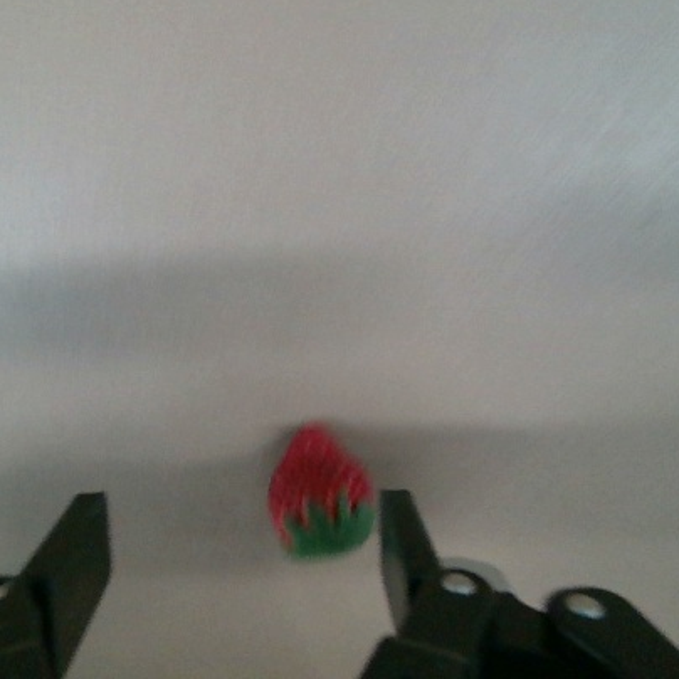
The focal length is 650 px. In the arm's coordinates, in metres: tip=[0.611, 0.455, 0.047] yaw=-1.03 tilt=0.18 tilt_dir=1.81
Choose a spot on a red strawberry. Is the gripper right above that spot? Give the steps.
Red strawberry: pixel (321, 498)
Spot straight below the gripper: (272, 460)
Error right in the image ≈ 0.018 m
Error up in the image ≈ -0.004 m
Image right, in the arm's axes = (cos(yaw), sin(yaw)) = (cos(-1.03), sin(-1.03)) = (0.515, -0.857)
Image up, in the arm's axes = (-sin(yaw), cos(yaw)) = (0.857, 0.515)
Move = error right · image right + error up · image up = 0.018 · (0.515, -0.857) + (-0.004) · (0.857, 0.515) = (0.006, -0.017) m
Target = tip + move = (0.611, 0.455) + (0.006, -0.017) = (0.617, 0.438) m
Length of the move = √(0.006² + (-0.017)²) = 0.018 m
Lined up (within 0.02 m)? 0.018 < 0.02, so yes
